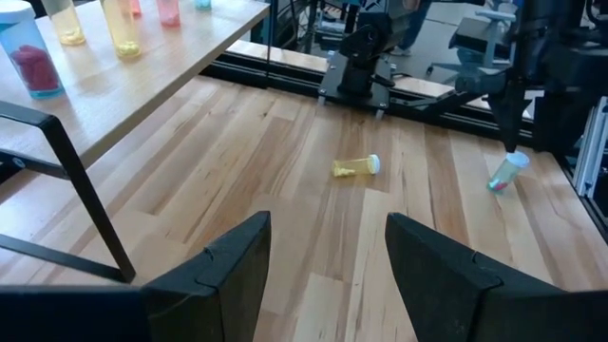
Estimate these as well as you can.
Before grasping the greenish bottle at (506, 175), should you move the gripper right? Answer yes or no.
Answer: yes
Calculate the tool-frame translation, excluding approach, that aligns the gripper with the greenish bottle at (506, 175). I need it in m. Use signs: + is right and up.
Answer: [0.257, -0.086]
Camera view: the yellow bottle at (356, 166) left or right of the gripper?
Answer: right
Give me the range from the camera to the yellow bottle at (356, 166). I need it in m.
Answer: 0.421
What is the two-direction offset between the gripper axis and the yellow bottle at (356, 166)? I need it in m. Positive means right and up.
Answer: [0.058, -0.080]
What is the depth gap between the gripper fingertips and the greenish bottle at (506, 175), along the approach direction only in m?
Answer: 0.288
